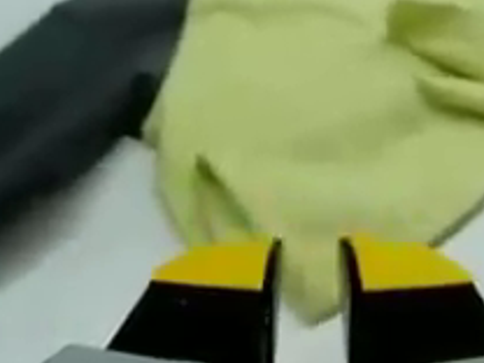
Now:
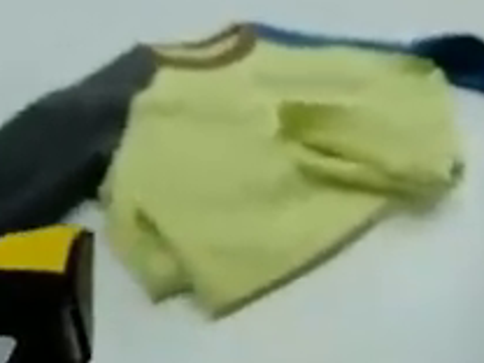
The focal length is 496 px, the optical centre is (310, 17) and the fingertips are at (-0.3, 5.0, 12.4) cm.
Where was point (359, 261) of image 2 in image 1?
out of view
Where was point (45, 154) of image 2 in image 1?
[72, 76]
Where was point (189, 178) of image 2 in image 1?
[267, 105]
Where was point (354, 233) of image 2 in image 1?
out of view
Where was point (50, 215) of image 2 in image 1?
[77, 163]
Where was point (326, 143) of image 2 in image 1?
[445, 55]
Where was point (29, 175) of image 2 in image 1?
[50, 107]
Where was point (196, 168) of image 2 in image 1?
[280, 90]
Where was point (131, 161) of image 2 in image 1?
[188, 83]
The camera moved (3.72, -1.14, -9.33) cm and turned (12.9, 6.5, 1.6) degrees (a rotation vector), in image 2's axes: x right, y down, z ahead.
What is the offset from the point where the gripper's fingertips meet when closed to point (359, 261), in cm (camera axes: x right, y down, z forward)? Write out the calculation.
In image 1: out of view, so can't triangulate
Depth ≈ 27.9 cm
Right of the camera ≈ 3.0 cm
Down from the camera ≈ 15.1 cm
From the fingertips = (right, down, depth) − fingertips = (3.0, 15.1, 27.9) − (-0.3, 5.0, 12.4) = (3.3, 10.1, 15.5) cm
Would closing now pinch that exact spot? no
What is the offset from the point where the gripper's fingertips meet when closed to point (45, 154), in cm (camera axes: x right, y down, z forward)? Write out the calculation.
In image 1: (72, 76)
Lens distortion: too large to triangulate
Depth ≈ 30.7 cm
Right of the camera ≈ -18.9 cm
Down from the camera ≈ 9.8 cm
From the fingertips = (right, down, depth) − fingertips = (-18.9, 9.8, 30.7) − (-0.3, 5.0, 12.4) = (-18.6, 4.8, 18.3) cm
Would closing now pinch that exact spot? no
